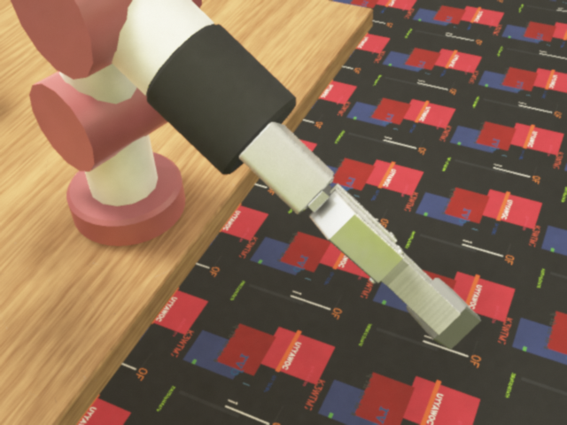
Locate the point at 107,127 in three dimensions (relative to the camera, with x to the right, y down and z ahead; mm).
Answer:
(-150, -73, 617)

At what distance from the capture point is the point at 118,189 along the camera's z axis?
68.6 centimetres

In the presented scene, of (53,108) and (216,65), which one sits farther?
(53,108)

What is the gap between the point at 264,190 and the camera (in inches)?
74.72

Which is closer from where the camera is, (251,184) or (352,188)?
(251,184)

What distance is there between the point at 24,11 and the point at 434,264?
1.345m

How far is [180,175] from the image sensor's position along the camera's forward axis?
734 mm

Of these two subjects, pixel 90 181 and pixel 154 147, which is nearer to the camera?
pixel 90 181

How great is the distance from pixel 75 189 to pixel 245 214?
1120 millimetres

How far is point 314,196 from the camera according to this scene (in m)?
0.444

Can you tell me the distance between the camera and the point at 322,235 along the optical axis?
5.809 ft

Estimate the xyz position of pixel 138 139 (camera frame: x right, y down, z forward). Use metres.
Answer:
(-0.133, -0.067, 0.666)

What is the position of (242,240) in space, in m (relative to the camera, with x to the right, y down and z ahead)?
(-0.101, 0.068, 1.769)

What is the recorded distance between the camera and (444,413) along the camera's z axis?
1.410 meters

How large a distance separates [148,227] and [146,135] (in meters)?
0.089

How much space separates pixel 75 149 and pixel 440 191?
1368 millimetres

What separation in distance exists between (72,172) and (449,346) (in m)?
0.479

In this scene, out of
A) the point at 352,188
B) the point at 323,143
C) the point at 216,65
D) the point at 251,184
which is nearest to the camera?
the point at 216,65

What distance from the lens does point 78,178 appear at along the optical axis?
0.732 m

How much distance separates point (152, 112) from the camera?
64.7 centimetres

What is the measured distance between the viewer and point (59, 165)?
804 millimetres

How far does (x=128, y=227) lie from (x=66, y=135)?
0.354 feet

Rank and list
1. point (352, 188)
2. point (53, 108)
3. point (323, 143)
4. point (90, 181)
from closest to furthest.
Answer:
point (53, 108), point (90, 181), point (352, 188), point (323, 143)
